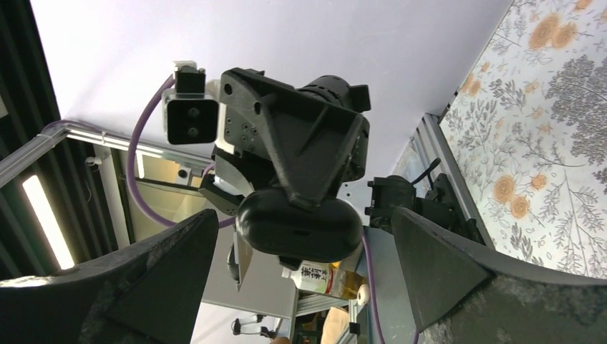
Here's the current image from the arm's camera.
The camera is separated from the point at 385,149 by 0.816m.
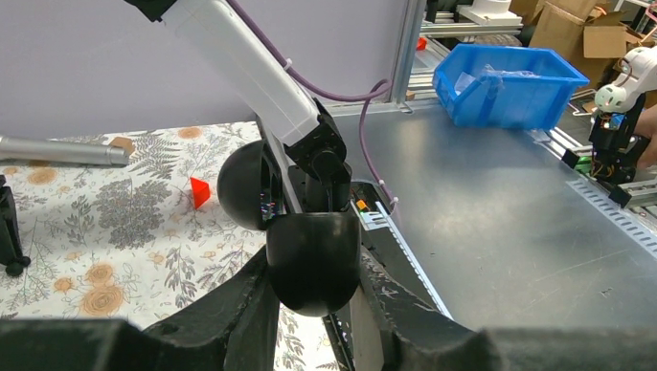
The camera is separated from the point at 38,159 by 0.625m.
